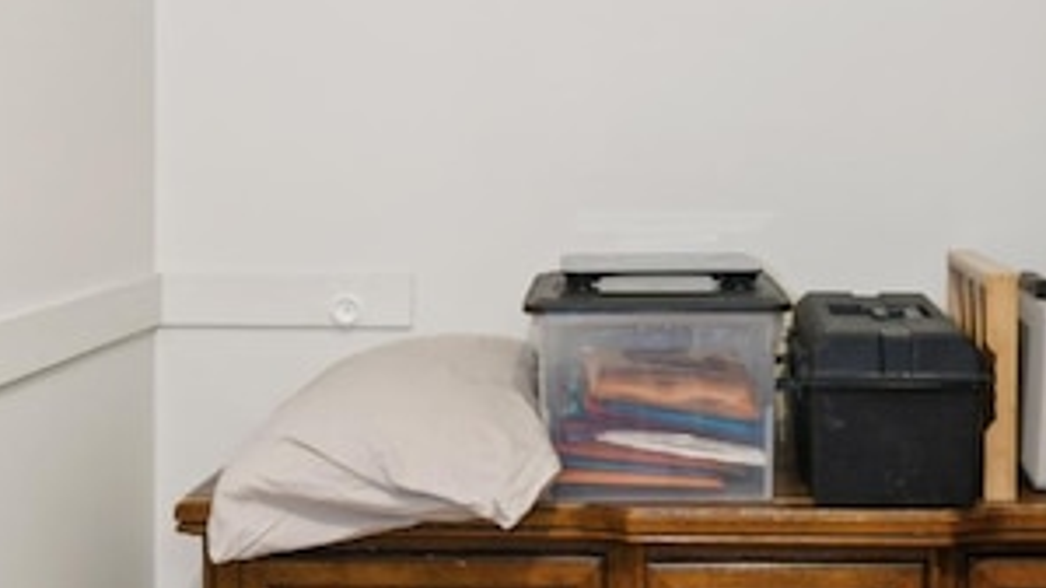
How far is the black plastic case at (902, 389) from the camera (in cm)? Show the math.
Edge pixels: (892, 293), (892, 511)
True size: about 28.5 cm
Apparent size = 511 - 293 = 218 px
Focal length: about 2000 px
Depth = focal length * true size / apparent size = 2000 * 28.5 / 218 = 261.5 cm
